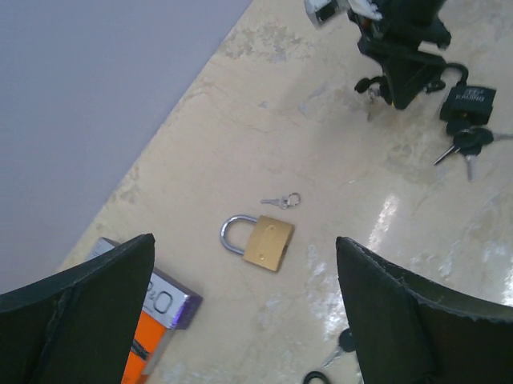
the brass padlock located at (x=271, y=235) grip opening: 0.064 m.
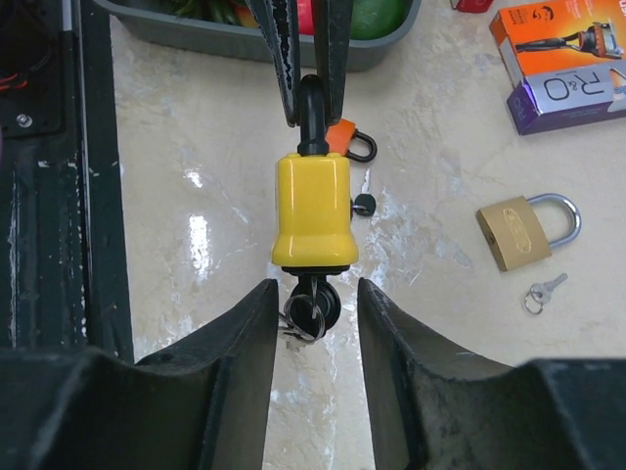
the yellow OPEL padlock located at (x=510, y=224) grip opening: 0.064 m.
